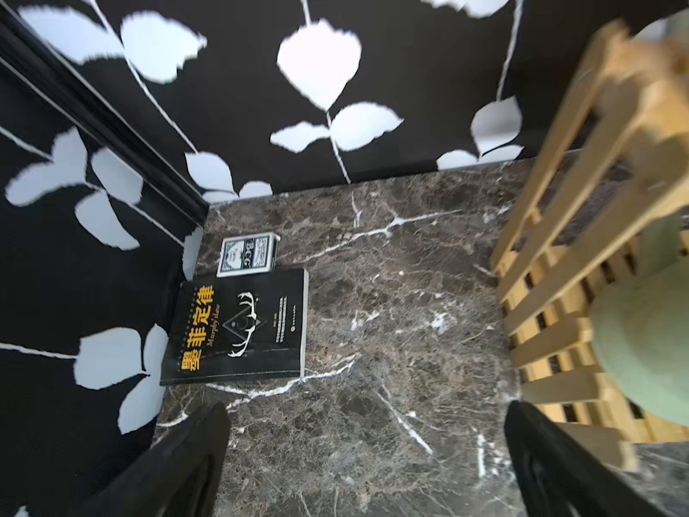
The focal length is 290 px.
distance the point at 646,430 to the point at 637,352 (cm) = 9
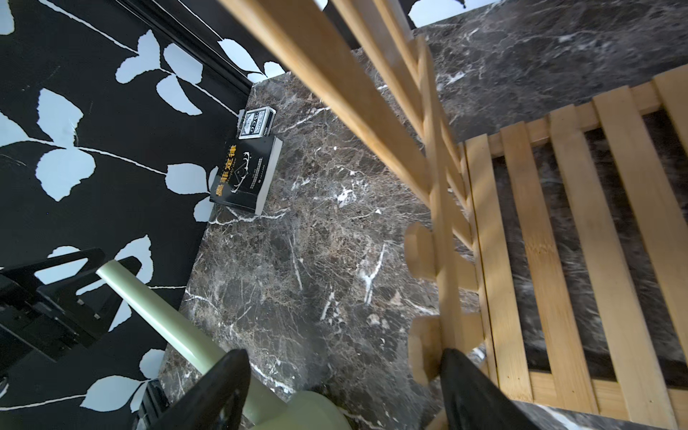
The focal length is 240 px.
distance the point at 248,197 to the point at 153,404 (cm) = 49
